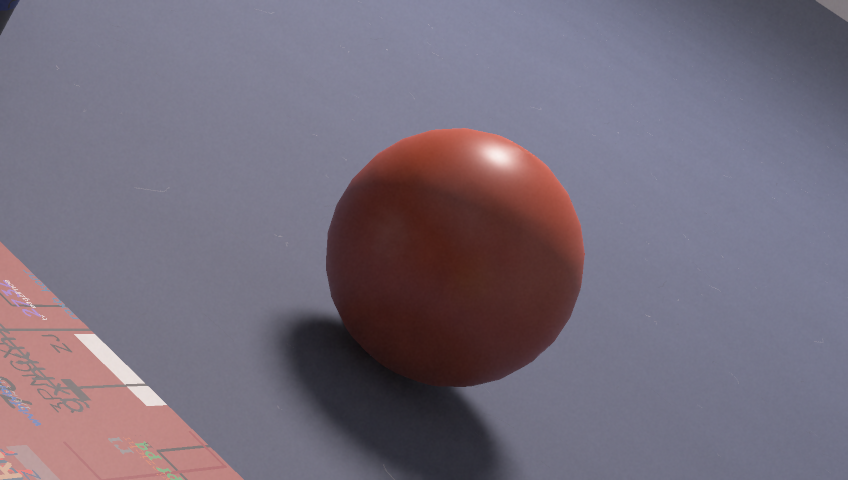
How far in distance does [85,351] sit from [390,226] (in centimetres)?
12.8

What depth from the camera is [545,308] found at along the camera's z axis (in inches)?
14.65

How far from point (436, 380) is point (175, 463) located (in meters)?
0.152

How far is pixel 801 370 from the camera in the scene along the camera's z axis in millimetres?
616

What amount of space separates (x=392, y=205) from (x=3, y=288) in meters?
0.130

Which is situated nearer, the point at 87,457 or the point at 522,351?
the point at 87,457

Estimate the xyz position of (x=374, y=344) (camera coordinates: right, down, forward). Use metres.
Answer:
(-0.011, 0.022, 0.377)

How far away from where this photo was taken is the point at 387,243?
1.201 ft

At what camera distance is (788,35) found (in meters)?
2.147

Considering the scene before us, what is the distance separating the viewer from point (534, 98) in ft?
2.608

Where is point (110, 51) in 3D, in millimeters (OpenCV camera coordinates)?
(-86, -52, 490)

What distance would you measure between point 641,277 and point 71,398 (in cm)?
39.2

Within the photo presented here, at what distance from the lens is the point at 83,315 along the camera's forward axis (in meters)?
0.329

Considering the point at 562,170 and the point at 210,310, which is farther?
the point at 562,170

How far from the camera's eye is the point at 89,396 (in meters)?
0.235

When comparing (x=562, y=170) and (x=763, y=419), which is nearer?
(x=763, y=419)

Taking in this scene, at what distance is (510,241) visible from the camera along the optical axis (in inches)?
14.34

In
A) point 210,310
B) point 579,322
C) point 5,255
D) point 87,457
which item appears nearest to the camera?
point 87,457

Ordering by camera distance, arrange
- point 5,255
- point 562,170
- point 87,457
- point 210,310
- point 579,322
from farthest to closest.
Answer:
point 562,170 > point 579,322 > point 210,310 > point 5,255 > point 87,457

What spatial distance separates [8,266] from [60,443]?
0.045 metres

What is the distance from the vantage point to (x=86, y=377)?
24.0 centimetres

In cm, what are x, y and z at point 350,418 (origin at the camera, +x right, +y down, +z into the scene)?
(-1.5, 3.6, 35.7)
